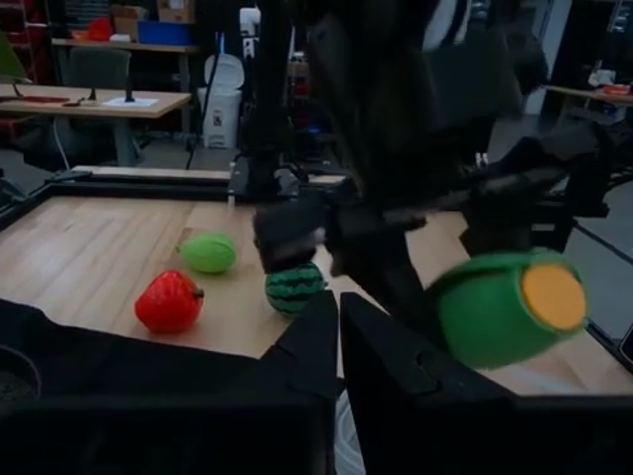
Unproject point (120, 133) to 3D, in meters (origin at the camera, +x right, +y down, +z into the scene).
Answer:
(-1.168, -0.616, 2.501)

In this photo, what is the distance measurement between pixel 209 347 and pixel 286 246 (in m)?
0.238

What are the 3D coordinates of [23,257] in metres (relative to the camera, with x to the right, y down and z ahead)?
(-0.369, 0.026, 0.519)

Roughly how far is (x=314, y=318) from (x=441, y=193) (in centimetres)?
15.0

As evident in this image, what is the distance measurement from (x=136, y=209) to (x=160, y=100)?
6.492ft

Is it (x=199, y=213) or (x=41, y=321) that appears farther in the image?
(x=199, y=213)

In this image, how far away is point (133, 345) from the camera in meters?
0.378

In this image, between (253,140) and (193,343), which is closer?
(193,343)

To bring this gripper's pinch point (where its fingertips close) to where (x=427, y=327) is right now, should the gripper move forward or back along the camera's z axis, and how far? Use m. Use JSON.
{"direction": "forward", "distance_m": 0.097}

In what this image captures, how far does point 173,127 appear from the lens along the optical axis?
3698mm

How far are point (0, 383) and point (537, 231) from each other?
0.849 metres

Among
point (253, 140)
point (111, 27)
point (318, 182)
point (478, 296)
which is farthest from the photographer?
point (111, 27)

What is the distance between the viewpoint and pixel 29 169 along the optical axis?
302.1 cm

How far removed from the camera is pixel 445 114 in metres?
0.176

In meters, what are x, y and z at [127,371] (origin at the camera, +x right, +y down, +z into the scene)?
(-0.158, 0.112, 0.349)

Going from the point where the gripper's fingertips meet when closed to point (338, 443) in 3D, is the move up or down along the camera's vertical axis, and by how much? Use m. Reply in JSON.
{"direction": "down", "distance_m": 0.083}

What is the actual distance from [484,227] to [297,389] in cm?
19.6

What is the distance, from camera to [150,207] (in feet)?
2.338

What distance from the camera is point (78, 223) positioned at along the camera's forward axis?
0.631m

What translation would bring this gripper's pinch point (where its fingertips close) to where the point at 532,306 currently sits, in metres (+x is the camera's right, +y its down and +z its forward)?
(0.089, 0.010, 0.080)

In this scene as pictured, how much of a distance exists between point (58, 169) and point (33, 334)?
2677mm

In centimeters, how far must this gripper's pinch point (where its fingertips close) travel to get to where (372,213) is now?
11.2

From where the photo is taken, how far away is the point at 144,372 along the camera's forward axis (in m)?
0.349

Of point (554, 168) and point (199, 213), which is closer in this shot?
point (554, 168)

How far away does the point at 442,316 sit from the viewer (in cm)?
20.9

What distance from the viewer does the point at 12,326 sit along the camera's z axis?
0.368 metres

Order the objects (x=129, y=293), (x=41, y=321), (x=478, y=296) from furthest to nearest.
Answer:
1. (x=129, y=293)
2. (x=41, y=321)
3. (x=478, y=296)
